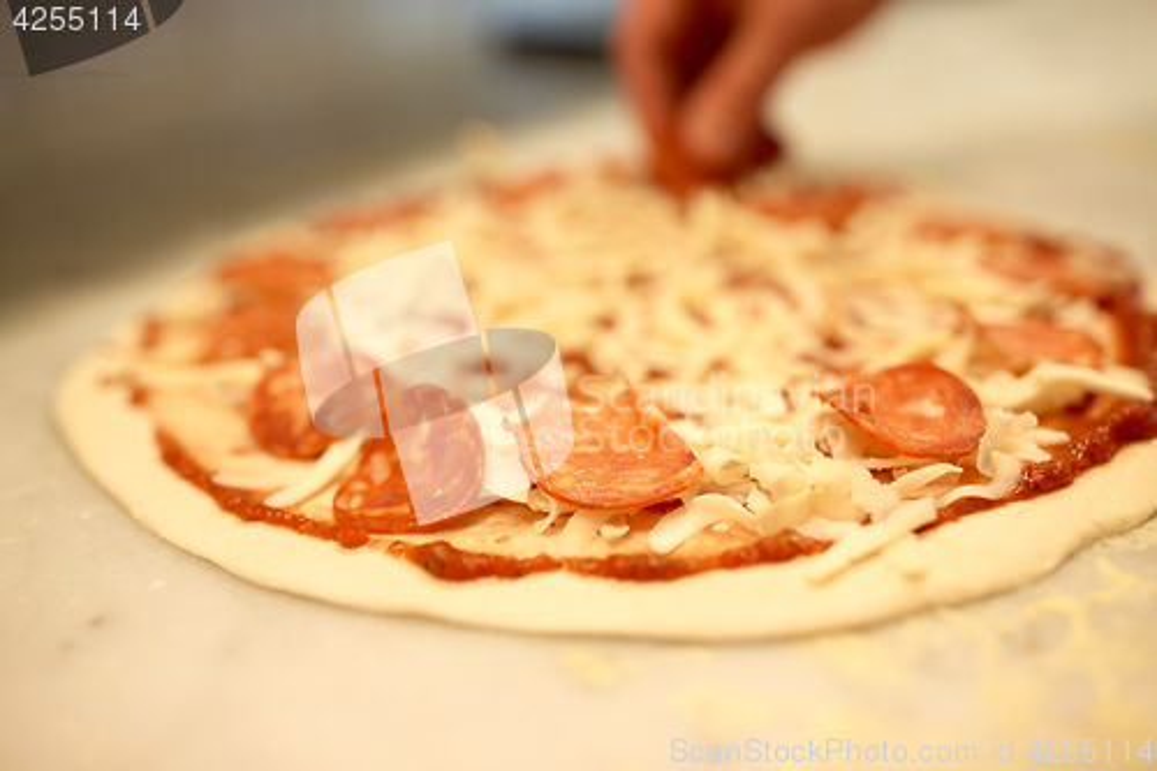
Give me a length estimate for the salami slice at [616, 457]. [centimeters] Leave out the unit.
4

What's the depth of the salami slice at [616, 457] in this frame? [centimeters] Leave out the unit.
29

